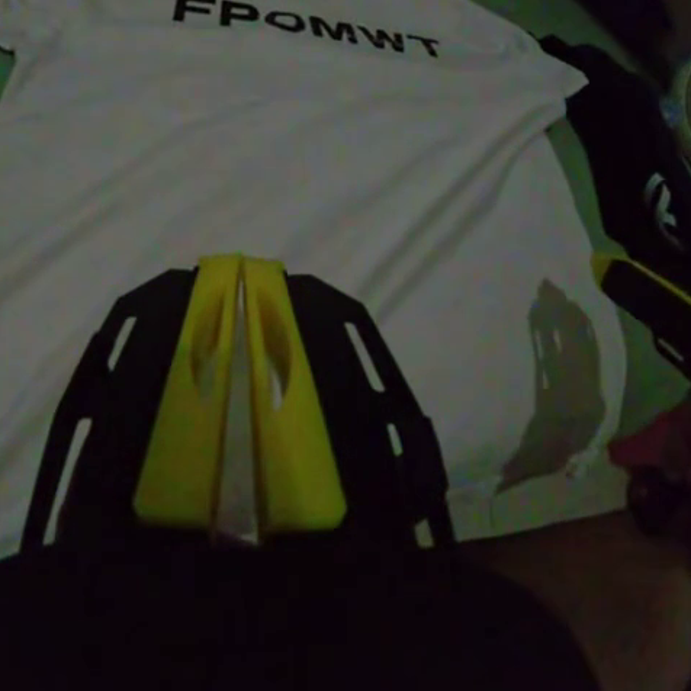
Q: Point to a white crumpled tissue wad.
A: I'd need a view that shows the white crumpled tissue wad, and this one doesn't.
Q: Is the spot at pixel (3, 500) further away from the camera than the spot at pixel (100, 64)? Answer yes or no.
A: No
Q: Where in the image do you see any flat-spread white short sleeve, and how far from the camera (in mm)?
A: (241, 187), 421 mm
Q: Depth of the spot at pixel (77, 218) from the viewer, in mm?
A: About 345 mm from the camera.
